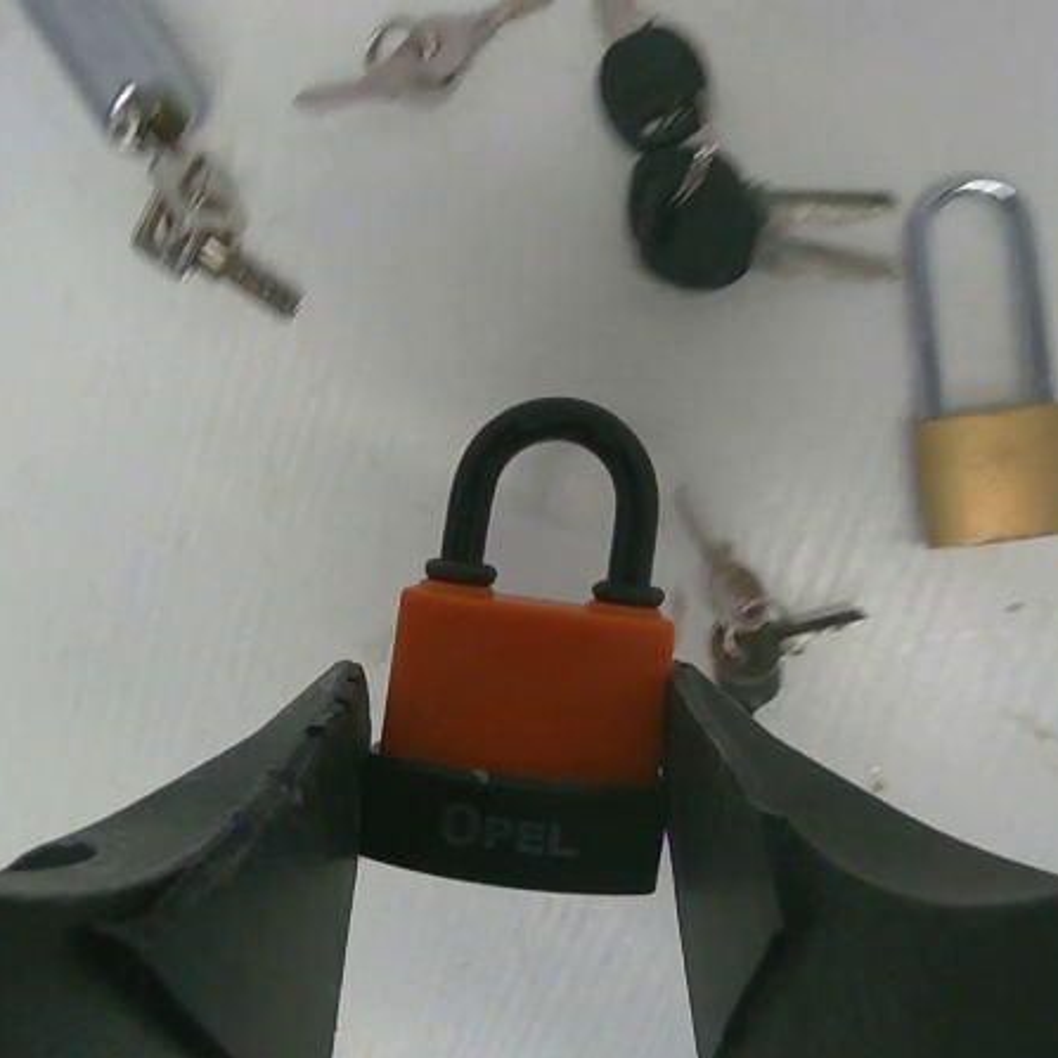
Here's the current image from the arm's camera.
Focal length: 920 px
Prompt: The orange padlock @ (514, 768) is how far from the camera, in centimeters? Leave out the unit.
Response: 13.4

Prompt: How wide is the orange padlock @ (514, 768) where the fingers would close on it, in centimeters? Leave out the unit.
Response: 4.1

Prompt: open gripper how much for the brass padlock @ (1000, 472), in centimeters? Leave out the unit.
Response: 2.5

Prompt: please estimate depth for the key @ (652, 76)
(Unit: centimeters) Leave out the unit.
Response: 18.5

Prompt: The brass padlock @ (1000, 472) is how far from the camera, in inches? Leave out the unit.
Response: 7.0

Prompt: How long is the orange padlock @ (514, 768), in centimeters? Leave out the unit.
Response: 7.2

